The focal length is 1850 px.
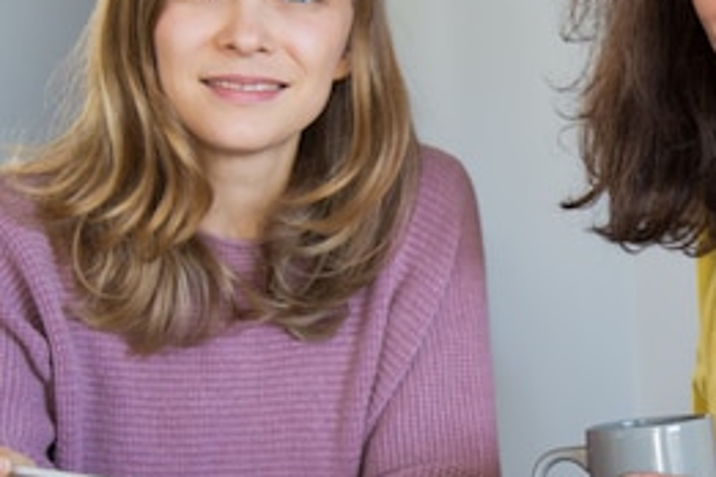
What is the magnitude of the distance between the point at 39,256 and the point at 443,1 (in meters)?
1.83

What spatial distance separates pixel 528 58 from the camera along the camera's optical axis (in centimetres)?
291

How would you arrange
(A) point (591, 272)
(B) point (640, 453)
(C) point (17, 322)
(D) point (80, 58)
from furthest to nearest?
(A) point (591, 272)
(D) point (80, 58)
(C) point (17, 322)
(B) point (640, 453)

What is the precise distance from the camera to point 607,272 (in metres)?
2.67

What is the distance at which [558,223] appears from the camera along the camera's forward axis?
9.26ft

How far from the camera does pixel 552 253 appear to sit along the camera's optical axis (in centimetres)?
285

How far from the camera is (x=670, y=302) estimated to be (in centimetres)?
257

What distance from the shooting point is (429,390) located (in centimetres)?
146

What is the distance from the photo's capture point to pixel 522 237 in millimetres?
2956

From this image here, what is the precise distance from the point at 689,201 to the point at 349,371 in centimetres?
30

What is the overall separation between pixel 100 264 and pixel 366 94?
293mm

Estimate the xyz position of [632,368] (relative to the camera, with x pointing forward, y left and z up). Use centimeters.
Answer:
(261, -39, -19)

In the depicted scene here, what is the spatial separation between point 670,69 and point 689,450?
477mm

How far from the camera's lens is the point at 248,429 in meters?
1.47

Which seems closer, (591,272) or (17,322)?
(17,322)

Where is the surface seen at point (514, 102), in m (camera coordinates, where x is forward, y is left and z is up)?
(2.96, -0.25, 0.22)

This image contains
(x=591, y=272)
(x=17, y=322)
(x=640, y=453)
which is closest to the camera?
(x=640, y=453)

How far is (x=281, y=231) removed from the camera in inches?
59.8

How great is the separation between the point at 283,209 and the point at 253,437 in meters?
0.19

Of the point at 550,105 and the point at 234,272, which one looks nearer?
the point at 234,272

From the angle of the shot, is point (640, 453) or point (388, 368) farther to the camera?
point (388, 368)

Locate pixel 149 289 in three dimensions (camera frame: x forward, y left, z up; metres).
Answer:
(1.45, 0.16, -0.04)

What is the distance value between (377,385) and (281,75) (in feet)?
0.86
